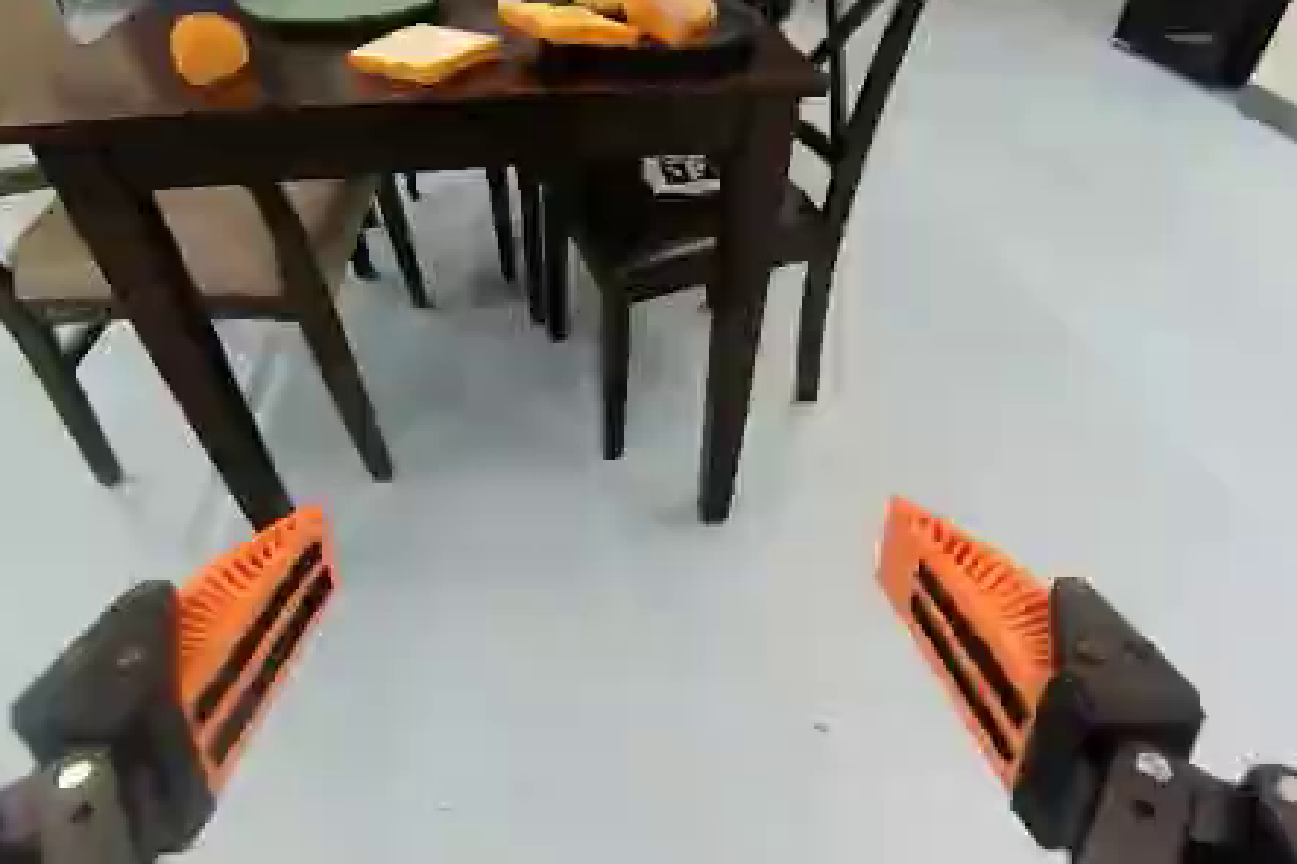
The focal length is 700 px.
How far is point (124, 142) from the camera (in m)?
0.638
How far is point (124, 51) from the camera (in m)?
0.754
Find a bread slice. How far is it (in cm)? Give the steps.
Pixel: (425, 54)
Edge pixels: (349, 54), (496, 54)
Size in the image = 496 - 349 = 147 px
True size ≈ 14.5 cm
Depth = focal length × true size / size in the image = 700 × 14.5 / 147 = 69.0 cm
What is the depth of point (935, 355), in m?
1.507
